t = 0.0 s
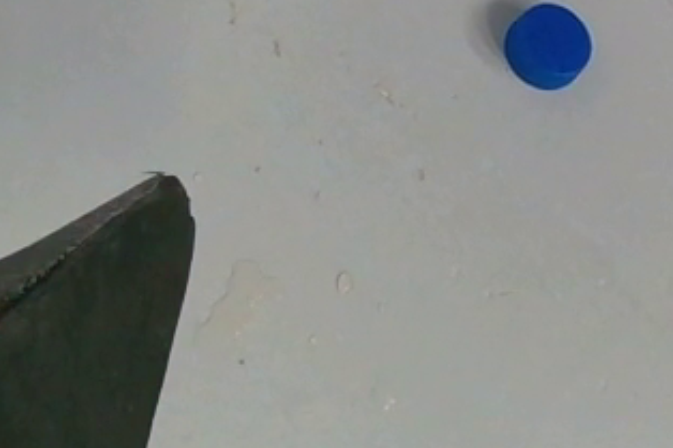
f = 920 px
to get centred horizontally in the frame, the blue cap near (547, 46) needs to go left.
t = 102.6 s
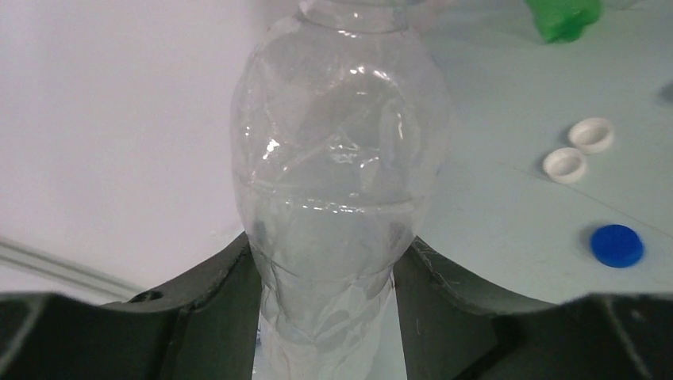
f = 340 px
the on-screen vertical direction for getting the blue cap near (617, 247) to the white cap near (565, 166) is up
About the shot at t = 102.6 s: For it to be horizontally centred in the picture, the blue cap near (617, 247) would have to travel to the left.
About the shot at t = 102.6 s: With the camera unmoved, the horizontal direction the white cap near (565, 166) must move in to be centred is left.
